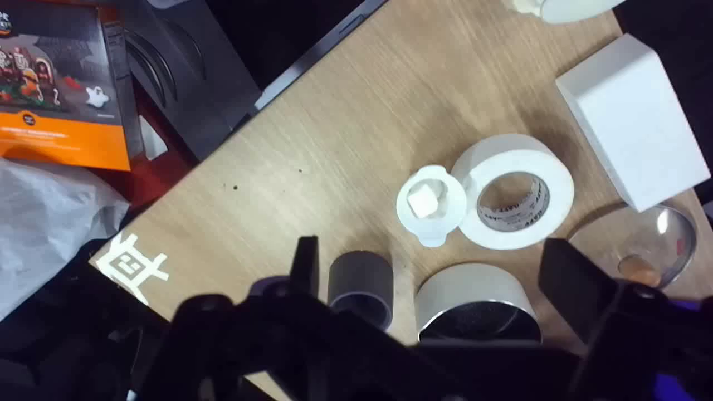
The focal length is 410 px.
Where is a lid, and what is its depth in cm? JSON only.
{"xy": [431, 194], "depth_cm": 48.7}
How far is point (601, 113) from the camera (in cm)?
41.2
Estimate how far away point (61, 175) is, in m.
0.740
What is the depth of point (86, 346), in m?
1.463
